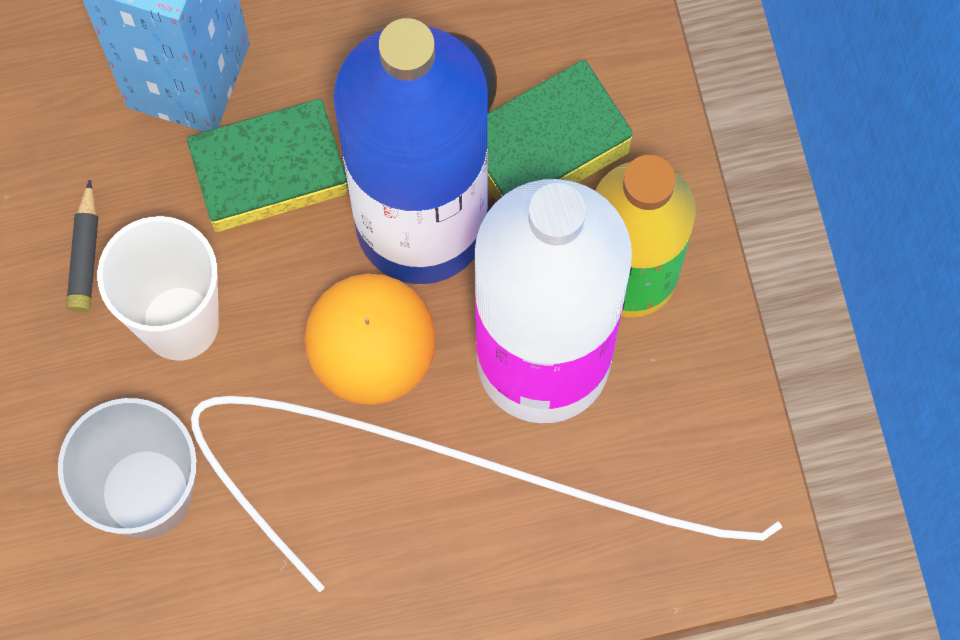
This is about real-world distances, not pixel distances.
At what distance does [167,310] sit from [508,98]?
27.0cm

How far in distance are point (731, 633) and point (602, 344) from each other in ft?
2.883

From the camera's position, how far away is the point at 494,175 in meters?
1.563

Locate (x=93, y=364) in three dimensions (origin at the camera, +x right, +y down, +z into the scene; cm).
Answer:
(-25.3, 2.9, 156.8)

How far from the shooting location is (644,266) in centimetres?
146.4

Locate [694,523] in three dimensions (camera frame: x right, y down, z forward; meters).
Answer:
(0.137, 0.130, 1.535)

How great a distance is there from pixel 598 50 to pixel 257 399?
13.08 inches

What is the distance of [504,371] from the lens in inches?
57.53

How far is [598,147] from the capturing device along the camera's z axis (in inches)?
61.72

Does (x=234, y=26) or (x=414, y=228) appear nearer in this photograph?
(x=414, y=228)

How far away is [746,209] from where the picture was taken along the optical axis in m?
2.343

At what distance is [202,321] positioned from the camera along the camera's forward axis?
1.488 metres

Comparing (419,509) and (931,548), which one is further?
(931,548)

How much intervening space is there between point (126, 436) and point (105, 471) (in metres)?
0.033

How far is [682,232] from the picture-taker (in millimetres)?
1446

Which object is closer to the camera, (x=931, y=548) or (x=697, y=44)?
(x=931, y=548)

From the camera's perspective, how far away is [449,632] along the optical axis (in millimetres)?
1521

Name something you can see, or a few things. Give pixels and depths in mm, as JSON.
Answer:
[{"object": "sponge", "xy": [268, 165], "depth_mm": 1574}]
